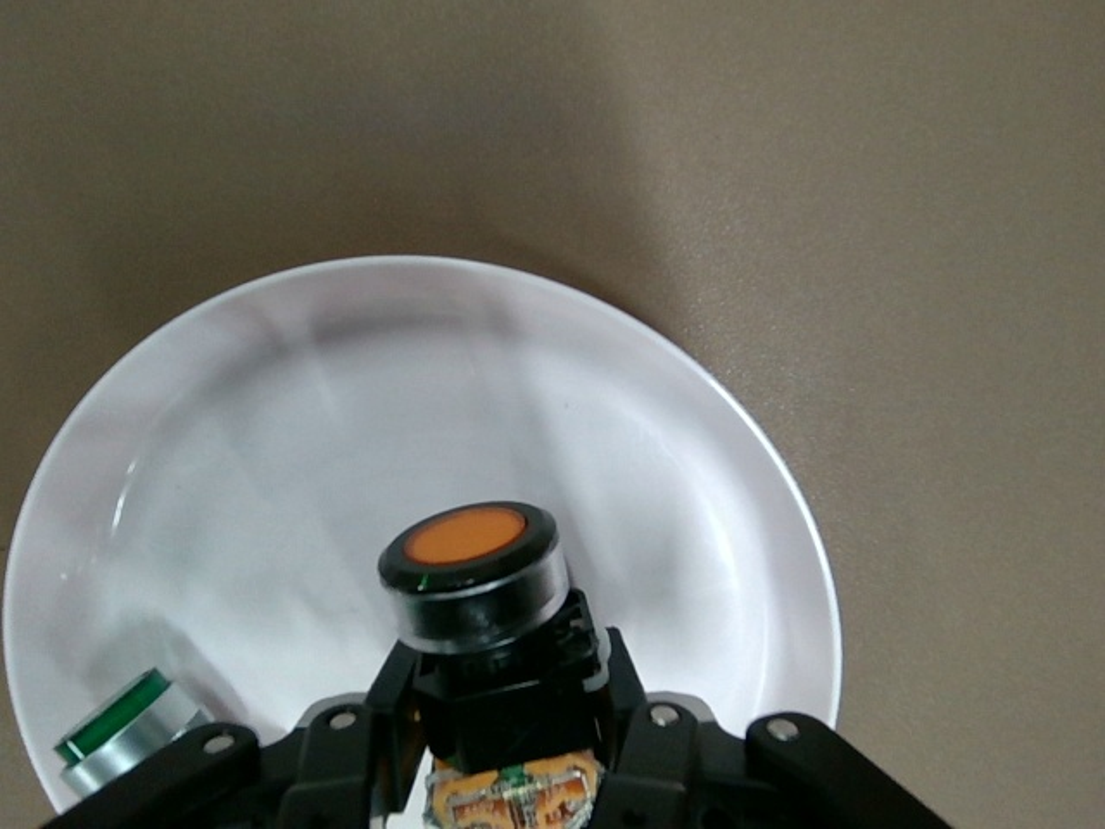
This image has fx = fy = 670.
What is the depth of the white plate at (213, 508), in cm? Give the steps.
Physical size: about 16.6 cm
Edges: (11, 555), (785, 469)
Size in the image = sqrt((785 - 11)^2 + (555 - 469)^2) = 779 px
Distance from the camera = focal length * physical size / size in the image = 670 * 16.6 / 779 = 14.3 cm
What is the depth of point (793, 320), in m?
0.150
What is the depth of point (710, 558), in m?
0.157
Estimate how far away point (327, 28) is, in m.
0.140
